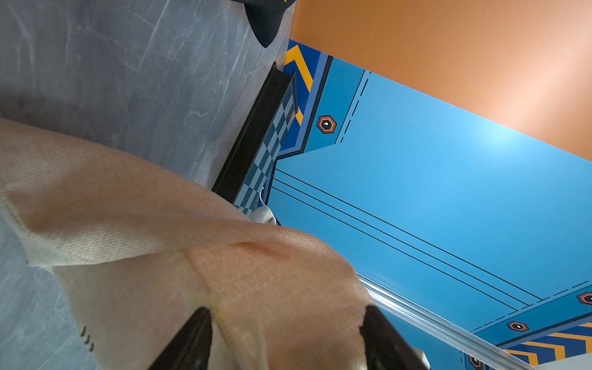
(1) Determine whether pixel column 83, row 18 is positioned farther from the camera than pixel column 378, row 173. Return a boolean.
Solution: False
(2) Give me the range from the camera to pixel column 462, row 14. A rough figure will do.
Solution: 15 inches
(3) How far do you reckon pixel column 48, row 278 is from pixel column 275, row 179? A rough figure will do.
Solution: 23 inches
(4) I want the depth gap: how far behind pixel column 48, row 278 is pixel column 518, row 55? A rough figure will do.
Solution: 8 inches
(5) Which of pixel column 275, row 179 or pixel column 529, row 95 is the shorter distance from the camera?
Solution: Pixel column 529, row 95
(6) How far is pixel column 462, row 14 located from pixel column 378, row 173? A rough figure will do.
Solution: 12 inches
